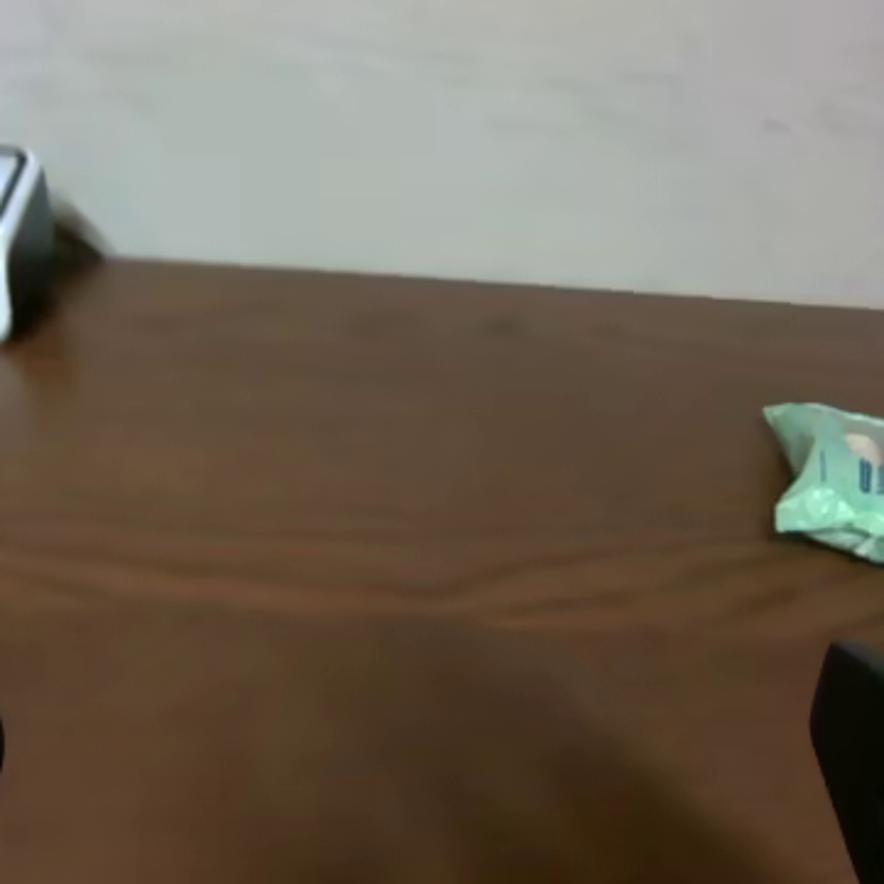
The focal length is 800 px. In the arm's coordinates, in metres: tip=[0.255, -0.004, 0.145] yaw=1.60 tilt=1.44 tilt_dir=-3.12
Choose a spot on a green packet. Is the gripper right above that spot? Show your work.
Green packet: at (853, 504)
Where the gripper would land: below the picture
Offset right in the picture ≈ 0.213 m
Offset up in the picture ≈ 0.225 m
Picture right, in the arm's axes = (cos(yaw), sin(yaw)) = (cos(1.60), sin(1.60)) = (-0.029, 1.000)
Picture up, in the arm's axes = (-sin(yaw), cos(yaw)) = (-1.000, -0.029)
Move = offset right * picture right + offset up * picture up = 0.213 * (-0.029, 1.000) + 0.225 * (-1.000, -0.029) = (-0.231, 0.206) m
Target = tip + move = (0.255, -0.004) + (-0.231, 0.206) = (0.024, 0.202) m
Length of the move = sqrt((-0.231)^2 + 0.206^2) = 0.310 m
Lined up (within 0.02 m)? 0.310 >= 0.02, so no
